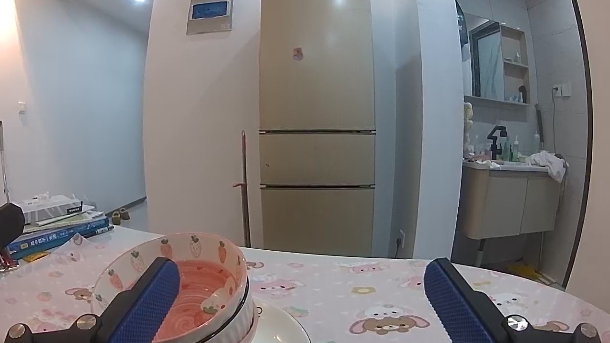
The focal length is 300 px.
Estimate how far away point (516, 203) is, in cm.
134.8
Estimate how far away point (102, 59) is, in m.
2.557
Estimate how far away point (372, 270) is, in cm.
46.6
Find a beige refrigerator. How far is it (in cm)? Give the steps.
Pixel: (317, 81)
Opposite edges: (260, 112), (374, 112)
Apparent size = 374 - 260 = 114 px
Physical size ≈ 50.3 cm
Distance from the camera = focal length * physical size / apparent size = 300 * 50.3 / 114 = 132.4 cm
